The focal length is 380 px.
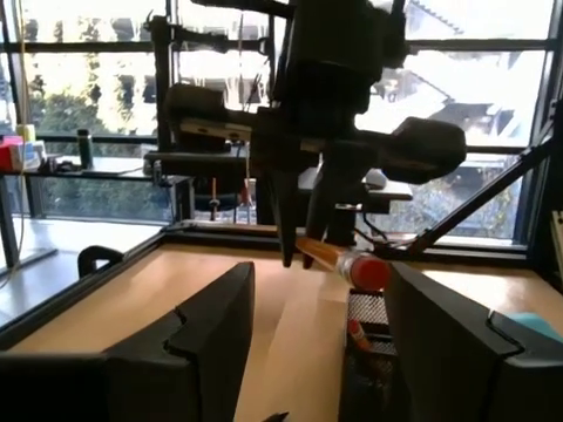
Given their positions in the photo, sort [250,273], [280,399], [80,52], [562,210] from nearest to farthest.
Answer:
[250,273], [280,399], [562,210], [80,52]

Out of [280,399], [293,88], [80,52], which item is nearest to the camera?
[293,88]

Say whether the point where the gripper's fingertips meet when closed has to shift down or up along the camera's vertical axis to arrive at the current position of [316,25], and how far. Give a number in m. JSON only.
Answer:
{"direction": "up", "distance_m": 0.118}

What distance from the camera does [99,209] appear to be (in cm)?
343.7

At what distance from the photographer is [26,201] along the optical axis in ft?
11.441

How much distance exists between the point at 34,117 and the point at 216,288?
398.3cm

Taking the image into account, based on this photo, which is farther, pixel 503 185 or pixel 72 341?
pixel 503 185

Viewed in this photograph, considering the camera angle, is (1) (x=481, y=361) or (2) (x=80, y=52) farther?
(2) (x=80, y=52)

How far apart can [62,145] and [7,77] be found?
74.2cm

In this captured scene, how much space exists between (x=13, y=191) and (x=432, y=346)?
4.216 meters

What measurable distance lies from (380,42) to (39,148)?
253.0 cm

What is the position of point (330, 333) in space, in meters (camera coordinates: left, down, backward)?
(-0.060, 0.151, -0.467)

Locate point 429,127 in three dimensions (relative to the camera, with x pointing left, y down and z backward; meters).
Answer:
(-0.095, -0.053, -0.241)

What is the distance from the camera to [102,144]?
330.2 cm

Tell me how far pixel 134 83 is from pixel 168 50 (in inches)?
91.92

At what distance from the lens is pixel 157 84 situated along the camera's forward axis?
3.609ft

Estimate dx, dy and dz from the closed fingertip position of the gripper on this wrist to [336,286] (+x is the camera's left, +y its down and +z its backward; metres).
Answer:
(-0.075, 0.100, -0.492)

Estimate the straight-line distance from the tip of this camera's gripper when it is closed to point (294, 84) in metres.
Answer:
0.153

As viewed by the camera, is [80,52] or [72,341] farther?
[80,52]

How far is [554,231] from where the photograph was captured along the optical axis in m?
0.634

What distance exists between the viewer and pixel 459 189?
3.021m

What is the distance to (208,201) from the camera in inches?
105.22

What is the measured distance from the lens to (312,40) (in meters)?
0.202

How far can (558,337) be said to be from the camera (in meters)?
0.460

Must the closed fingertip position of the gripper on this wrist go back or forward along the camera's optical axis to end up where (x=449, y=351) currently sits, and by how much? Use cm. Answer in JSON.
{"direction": "back", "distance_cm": 3.9}

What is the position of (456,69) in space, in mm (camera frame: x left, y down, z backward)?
(-1326, -1069, -2851)

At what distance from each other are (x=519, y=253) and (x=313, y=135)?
642 mm
